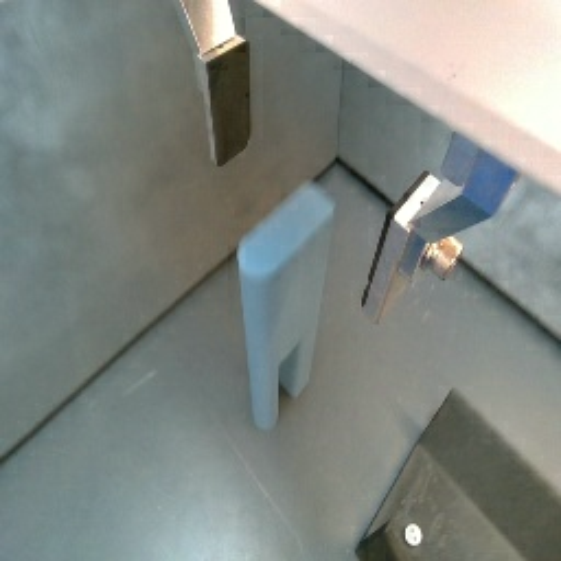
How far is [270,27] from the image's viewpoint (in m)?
0.349

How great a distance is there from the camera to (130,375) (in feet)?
0.949

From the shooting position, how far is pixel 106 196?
278mm

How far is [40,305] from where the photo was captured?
259 mm

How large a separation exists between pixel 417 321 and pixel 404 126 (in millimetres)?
161

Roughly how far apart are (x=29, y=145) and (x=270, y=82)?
0.219 metres

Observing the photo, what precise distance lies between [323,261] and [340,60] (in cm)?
28.7

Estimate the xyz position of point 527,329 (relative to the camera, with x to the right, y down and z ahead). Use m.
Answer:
(0.232, 0.032, 0.312)

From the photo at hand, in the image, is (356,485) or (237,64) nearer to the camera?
(237,64)

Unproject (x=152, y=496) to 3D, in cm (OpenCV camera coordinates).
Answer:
(-8.8, 11.6, 24.8)

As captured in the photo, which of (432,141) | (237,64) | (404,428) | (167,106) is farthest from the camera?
(432,141)

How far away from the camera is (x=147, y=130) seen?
0.293 m

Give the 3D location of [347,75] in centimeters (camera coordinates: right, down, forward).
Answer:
(8.5, -18.1, 39.8)

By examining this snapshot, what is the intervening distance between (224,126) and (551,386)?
0.315 meters

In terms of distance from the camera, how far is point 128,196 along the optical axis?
0.942 feet

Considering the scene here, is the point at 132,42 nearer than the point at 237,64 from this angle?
No

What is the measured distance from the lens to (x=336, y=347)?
0.995 ft

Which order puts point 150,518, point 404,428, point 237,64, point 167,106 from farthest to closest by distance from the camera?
1. point 167,106
2. point 404,428
3. point 150,518
4. point 237,64

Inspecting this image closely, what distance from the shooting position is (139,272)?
0.295 meters

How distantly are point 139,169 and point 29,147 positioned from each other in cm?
7.7

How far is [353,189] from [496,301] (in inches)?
6.57

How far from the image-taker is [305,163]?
38.0cm
